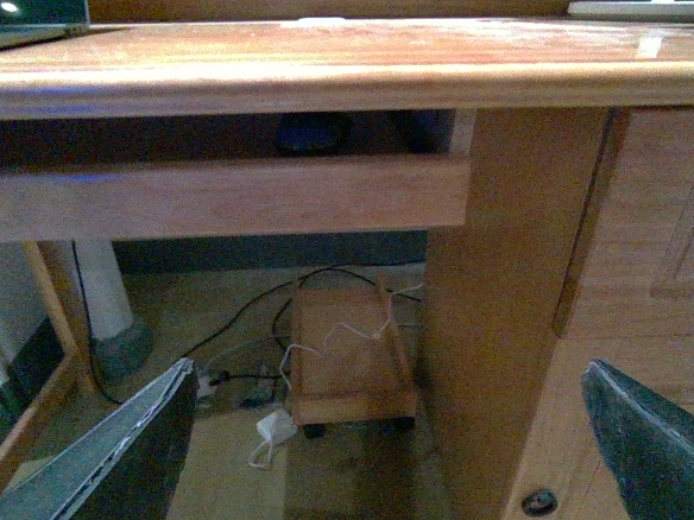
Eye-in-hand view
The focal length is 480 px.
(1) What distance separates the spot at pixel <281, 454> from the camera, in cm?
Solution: roughly 97.7 cm
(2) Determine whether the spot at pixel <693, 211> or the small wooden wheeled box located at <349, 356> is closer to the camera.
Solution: the spot at pixel <693, 211>
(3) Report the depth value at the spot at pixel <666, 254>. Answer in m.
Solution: roughly 0.372 m
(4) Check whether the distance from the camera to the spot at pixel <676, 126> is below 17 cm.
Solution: no
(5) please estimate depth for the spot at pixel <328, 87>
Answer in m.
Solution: roughly 0.270 m
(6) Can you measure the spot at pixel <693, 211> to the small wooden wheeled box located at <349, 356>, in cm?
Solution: roughly 88.0 cm
